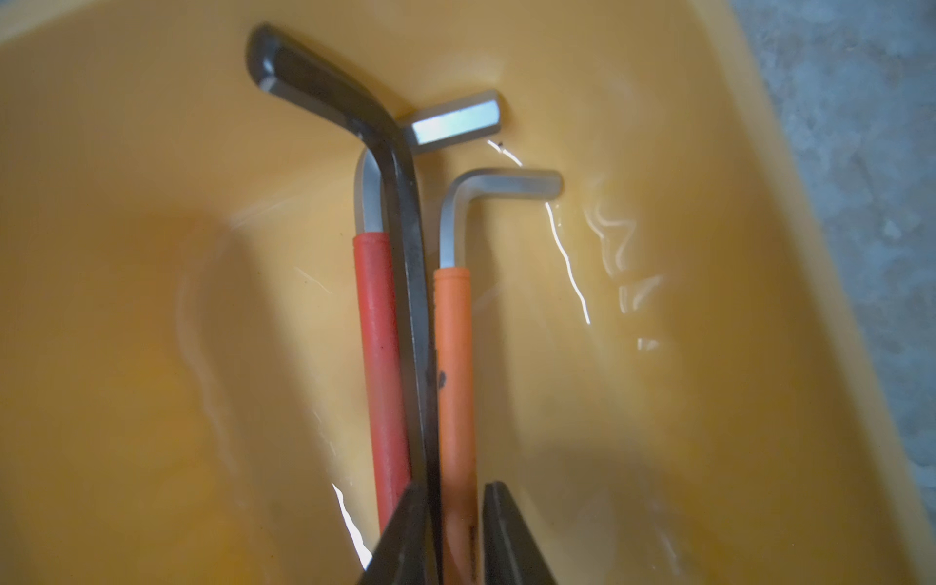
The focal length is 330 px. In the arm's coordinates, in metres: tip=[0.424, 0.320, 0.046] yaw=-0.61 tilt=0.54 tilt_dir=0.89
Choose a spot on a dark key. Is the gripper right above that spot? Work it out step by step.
Dark key: at (406, 228)
Going straight down, the gripper lands at: (458, 492)
Error right in the image: about -0.016 m
Error up in the image: about 0.072 m
Image right, in the arm's axes = (cos(yaw), sin(yaw)) = (cos(-0.61), sin(-0.61)) = (0.820, -0.573)
Image up, in the arm's axes = (-sin(yaw), cos(yaw)) = (0.573, 0.820)
Move = error right * image right + error up * image up = -0.016 * (0.820, -0.573) + 0.072 * (0.573, 0.820) = (0.028, 0.068) m
Goal = tip + move = (0.424, 0.320) + (0.028, 0.068) = (0.452, 0.388) m
Length of the move = sqrt(0.028^2 + 0.068^2) = 0.074 m
Lined up (within 0.02 m)? 0.074 >= 0.02, so no
